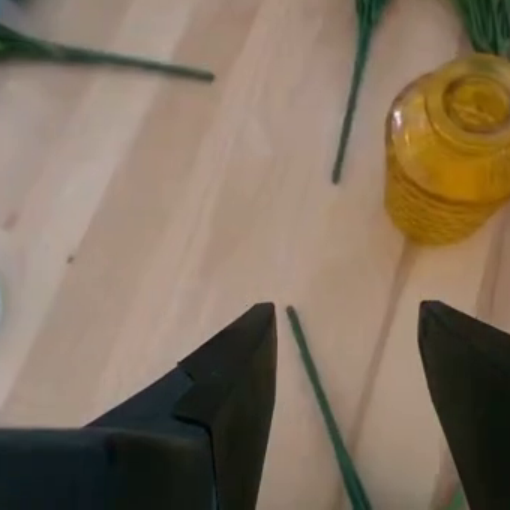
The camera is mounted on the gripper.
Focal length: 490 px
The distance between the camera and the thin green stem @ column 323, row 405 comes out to 25.5 cm.
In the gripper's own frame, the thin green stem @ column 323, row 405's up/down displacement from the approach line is 11.1 cm down.
